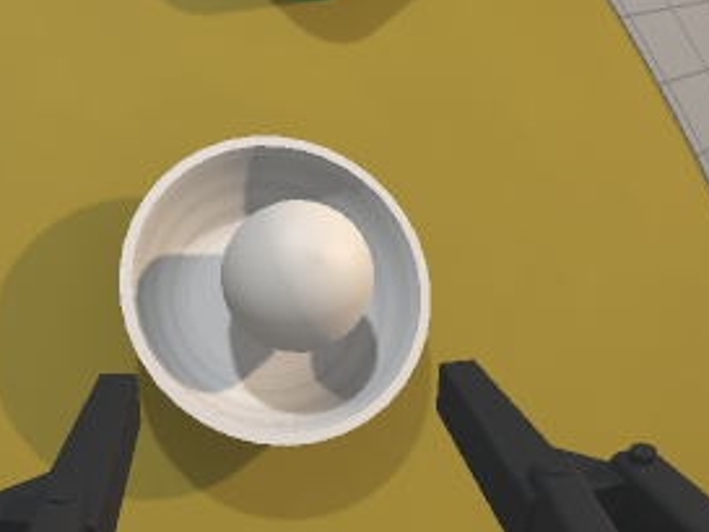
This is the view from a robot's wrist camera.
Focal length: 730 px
Query: I'm trying to figure out how much farther back the bowl located at (201,325) is than the ball located at (297,276). Any idea, in centimeters? A rough figure will do. Use a full sentence.
Result: The depth of the bowl located at (201,325) exceeds that of the ball located at (297,276) by 3 cm.
Query: Which is nearest the camera out of the point at (177,374) and the point at (432,16)? Use a full sentence.
Result: Between the point at (177,374) and the point at (432,16), the lens is nearest to the point at (177,374).
Query: checking depth order, the point at (320,107) or the point at (170,253) nearer the camera? Use a full sentence.
Result: Of the point at (170,253) and the point at (320,107), the one nearer the lens is the point at (170,253).
Query: Compute the depth of the point at (37,463) in camera coordinates. (Unit: centimeters) A rough figure will do. Use a full sentence.
Result: The distance between the camera and the point at (37,463) comes out to 18 cm.
Query: How far back from the lens is the point at (460,138), in centimeters? A rough figure will do. Use a full sentence.
Result: The point at (460,138) sits 25 cm from the camera.
Query: How far back from the lens is the point at (235,118), in centimeters? A rough figure will do. Use a full sentence.
Result: From the viewpoint of this photo, the point at (235,118) is 23 cm away.
